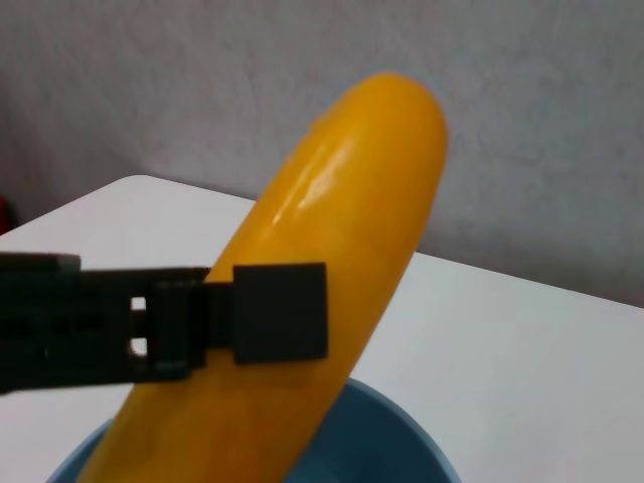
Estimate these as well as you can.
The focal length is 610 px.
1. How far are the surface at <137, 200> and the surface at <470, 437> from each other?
Close to 56.9 centimetres.
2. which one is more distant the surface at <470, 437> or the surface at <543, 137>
The surface at <543, 137> is the more distant one.
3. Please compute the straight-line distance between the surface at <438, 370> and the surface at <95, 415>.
Just about 25.9 centimetres.
